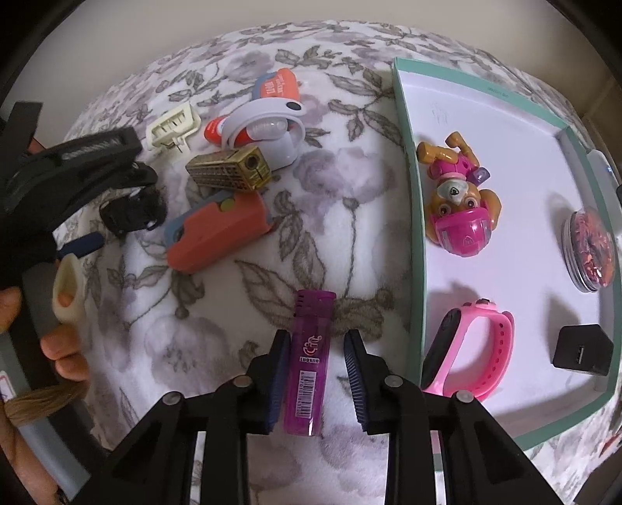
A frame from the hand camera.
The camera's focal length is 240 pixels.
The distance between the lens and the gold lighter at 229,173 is 11 cm.
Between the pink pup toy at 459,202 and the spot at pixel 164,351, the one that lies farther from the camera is the spot at pixel 164,351.
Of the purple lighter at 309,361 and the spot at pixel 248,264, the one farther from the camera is the spot at pixel 248,264.
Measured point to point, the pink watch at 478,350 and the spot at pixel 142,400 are 23 cm apart.
